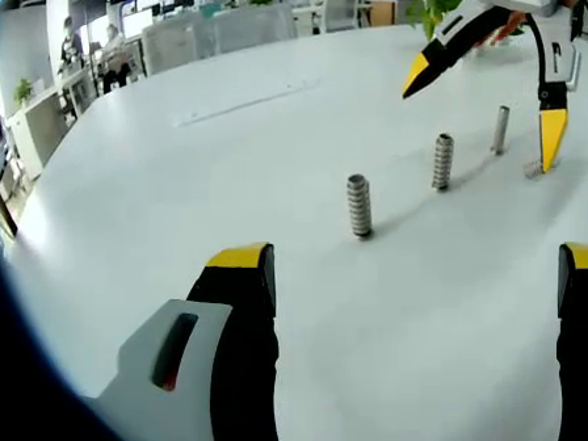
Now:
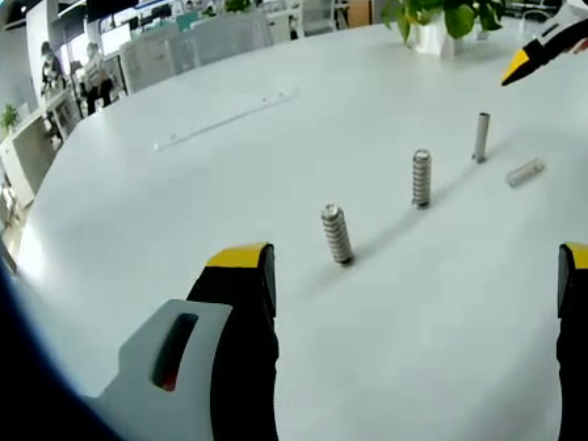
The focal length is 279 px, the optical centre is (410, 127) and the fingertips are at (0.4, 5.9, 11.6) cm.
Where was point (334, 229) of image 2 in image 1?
[358, 198]
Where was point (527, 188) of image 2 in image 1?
[542, 181]
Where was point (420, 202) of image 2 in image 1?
[440, 186]
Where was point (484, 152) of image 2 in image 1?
[503, 145]
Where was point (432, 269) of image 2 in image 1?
[448, 248]
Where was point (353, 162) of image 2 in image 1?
[375, 146]
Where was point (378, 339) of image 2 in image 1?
[392, 312]
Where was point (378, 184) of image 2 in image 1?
[399, 167]
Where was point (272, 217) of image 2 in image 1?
[288, 197]
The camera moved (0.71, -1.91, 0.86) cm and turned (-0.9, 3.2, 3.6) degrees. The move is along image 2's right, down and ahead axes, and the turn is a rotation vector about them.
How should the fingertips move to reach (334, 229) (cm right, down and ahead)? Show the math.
Same point in image 1: (358, 198)
Lens distortion: too large to triangulate
Depth by eye ≈ 17.0 cm
Right of the camera ≈ -5.0 cm
Down from the camera ≈ 6.7 cm
Offset = (right, down, depth) - fingertips = (-5.0, 6.7, 17.0) - (0.4, 5.9, 11.6) = (-5.4, 0.8, 5.4) cm
Between the fingers? no
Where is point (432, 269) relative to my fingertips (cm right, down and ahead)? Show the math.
Same point in image 1: (448, 248)
Lens distortion: too large to triangulate
Depth by eye ≈ 18.9 cm
Right of the camera ≈ 1.7 cm
Down from the camera ≈ 10.7 cm
Offset = (right, down, depth) - fingertips = (1.7, 10.7, 18.9) - (0.4, 5.9, 11.6) = (1.3, 4.8, 7.3) cm
Between the fingers? no
